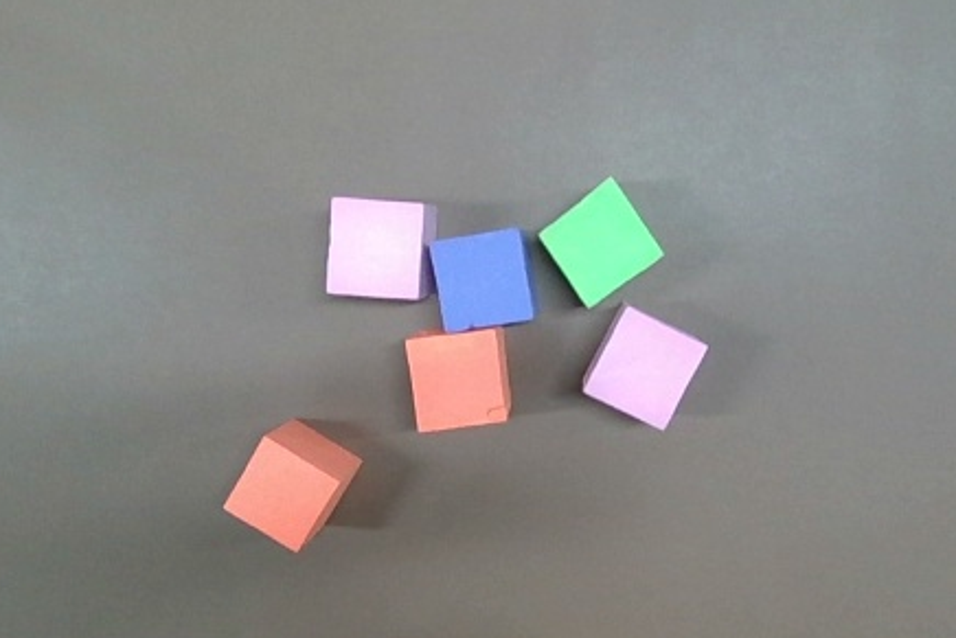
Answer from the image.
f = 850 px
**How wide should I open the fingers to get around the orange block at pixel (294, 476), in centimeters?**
around 6.2 cm

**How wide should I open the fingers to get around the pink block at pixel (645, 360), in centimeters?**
around 5.9 cm

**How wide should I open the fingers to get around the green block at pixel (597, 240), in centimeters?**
around 5.9 cm

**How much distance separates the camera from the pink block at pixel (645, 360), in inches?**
around 21.6 in

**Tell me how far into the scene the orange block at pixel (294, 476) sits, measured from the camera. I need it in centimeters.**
around 56.4 cm

